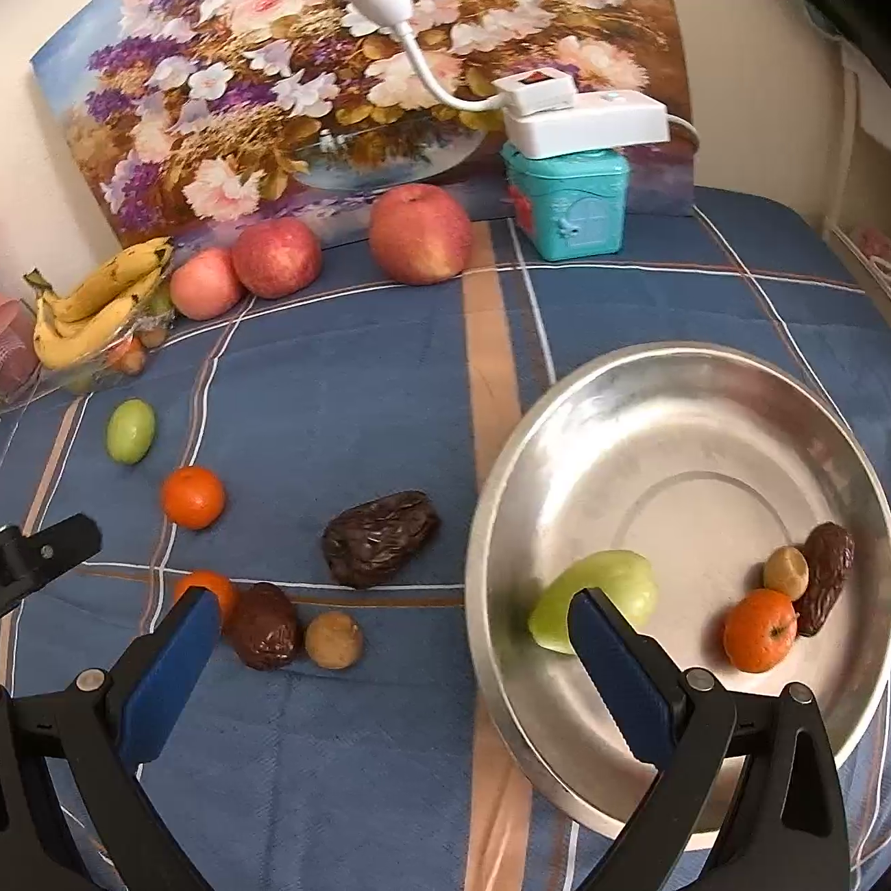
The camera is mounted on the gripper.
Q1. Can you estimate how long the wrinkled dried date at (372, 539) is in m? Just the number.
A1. 0.053

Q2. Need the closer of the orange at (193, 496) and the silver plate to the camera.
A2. silver plate

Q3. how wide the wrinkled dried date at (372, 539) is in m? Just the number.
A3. 0.033

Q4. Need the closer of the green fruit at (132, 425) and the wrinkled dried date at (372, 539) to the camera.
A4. wrinkled dried date

